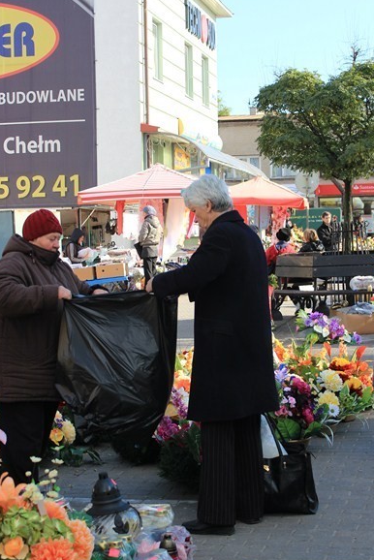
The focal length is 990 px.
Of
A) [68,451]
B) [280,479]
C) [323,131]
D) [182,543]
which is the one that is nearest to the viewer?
[182,543]

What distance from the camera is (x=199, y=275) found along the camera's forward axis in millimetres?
5035

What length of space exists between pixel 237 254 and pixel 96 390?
1.01 meters

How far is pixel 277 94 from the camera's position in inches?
1307

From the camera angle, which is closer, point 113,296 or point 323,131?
point 113,296

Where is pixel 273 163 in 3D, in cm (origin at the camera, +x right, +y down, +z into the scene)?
(308, -415, 3521)

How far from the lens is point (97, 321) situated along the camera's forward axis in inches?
203

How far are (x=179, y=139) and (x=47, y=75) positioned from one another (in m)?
4.43

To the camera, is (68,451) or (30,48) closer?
(68,451)

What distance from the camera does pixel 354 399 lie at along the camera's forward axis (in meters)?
7.98

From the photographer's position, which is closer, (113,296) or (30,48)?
(113,296)

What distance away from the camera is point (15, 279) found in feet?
16.4

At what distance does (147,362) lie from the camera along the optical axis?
5203mm

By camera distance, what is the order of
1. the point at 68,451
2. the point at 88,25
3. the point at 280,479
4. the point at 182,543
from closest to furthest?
the point at 182,543 < the point at 280,479 < the point at 68,451 < the point at 88,25

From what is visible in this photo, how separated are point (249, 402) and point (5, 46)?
22536 mm

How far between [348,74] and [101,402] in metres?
29.2

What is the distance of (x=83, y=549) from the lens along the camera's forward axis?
12.2 ft

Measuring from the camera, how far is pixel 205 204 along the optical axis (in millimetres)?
5228

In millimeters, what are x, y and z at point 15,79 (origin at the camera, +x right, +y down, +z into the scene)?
(-4461, -5220, 25895)

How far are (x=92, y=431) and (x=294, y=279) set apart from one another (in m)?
11.3

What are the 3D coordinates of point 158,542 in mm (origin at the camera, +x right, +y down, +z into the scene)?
(-127, 1163, 4408)

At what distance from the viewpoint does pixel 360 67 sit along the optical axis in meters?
32.9

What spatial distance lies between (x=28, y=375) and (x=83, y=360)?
0.94 ft
